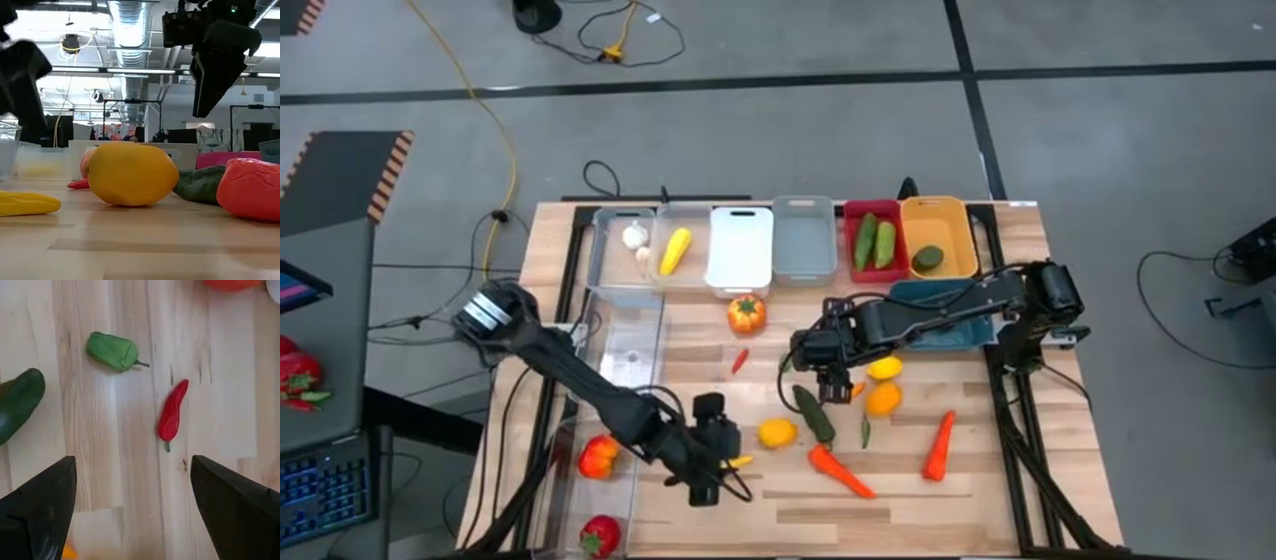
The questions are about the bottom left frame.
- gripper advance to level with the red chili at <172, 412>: 10.7 cm
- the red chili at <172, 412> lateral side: right
